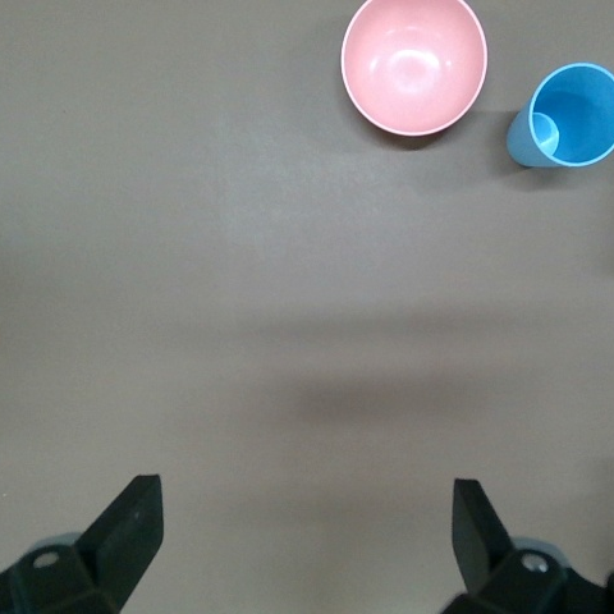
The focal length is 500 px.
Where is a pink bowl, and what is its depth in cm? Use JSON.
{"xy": [416, 64], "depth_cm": 49.5}
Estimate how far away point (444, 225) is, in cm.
52.9
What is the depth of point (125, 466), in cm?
57.3
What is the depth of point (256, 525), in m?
0.581
